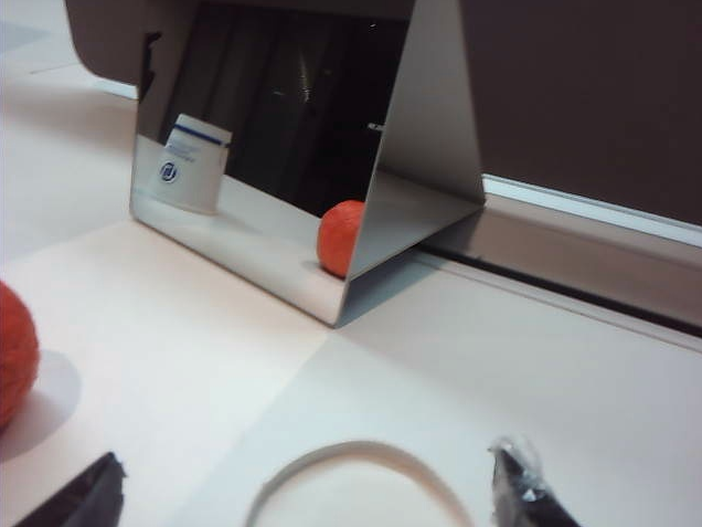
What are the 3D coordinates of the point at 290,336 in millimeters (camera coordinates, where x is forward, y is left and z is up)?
(289, 35, -42)

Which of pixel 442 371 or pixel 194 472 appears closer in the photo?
pixel 194 472

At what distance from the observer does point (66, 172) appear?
437 mm

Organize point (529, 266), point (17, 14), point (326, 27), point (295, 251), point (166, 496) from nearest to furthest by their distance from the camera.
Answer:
point (166, 496)
point (326, 27)
point (295, 251)
point (529, 266)
point (17, 14)

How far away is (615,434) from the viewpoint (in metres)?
0.25

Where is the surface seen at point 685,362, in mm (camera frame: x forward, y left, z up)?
(299, -200, -59)

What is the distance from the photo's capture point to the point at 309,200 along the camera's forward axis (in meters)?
0.29

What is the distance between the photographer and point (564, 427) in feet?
0.82

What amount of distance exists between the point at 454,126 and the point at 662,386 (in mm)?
207

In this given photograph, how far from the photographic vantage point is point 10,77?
64.9 centimetres

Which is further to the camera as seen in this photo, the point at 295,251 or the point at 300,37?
the point at 295,251

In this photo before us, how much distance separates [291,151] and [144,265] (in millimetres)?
128

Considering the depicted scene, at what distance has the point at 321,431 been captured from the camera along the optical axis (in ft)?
0.78

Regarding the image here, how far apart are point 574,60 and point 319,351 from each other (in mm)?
301

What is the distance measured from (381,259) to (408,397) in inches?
3.61

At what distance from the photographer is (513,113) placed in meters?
0.43

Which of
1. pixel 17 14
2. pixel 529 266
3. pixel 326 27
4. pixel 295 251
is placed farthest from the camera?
pixel 17 14

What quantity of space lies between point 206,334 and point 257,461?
0.09m

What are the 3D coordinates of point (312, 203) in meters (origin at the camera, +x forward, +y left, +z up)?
(0.292, 0.022, 0.035)

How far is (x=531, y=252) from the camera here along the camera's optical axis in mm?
392

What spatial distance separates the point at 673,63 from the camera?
36.2cm

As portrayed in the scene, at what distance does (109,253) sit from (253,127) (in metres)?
0.13

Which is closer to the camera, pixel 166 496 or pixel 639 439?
pixel 166 496
